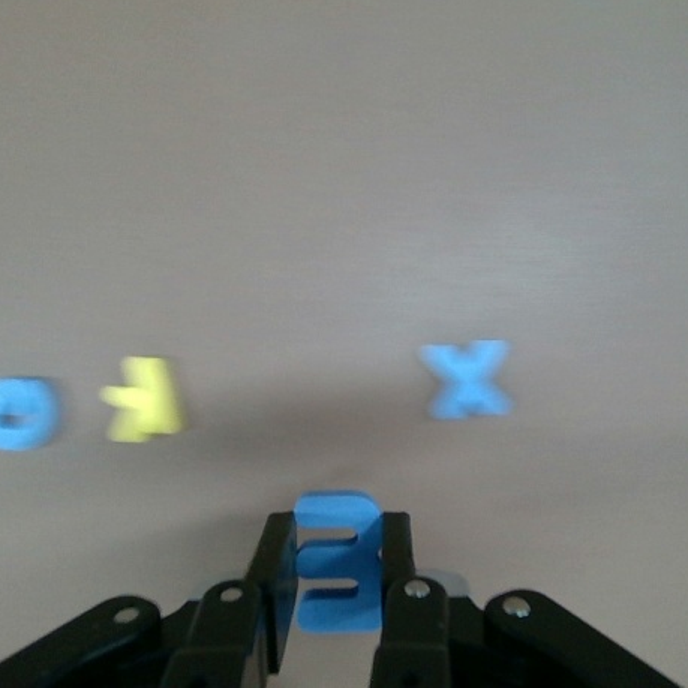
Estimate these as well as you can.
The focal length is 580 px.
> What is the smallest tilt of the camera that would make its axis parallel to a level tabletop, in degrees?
85
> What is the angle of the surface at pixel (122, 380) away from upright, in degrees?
90
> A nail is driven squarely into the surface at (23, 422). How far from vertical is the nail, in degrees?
2
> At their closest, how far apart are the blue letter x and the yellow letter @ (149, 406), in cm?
10.1
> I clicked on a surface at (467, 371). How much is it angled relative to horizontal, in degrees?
1
